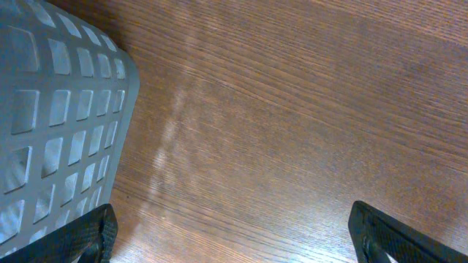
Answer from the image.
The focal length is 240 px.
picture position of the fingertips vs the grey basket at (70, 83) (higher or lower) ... Lower
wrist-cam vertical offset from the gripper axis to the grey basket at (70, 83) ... 3.3cm up
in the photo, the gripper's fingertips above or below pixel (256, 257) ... Above
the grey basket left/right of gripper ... Left
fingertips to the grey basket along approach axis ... 8.2cm
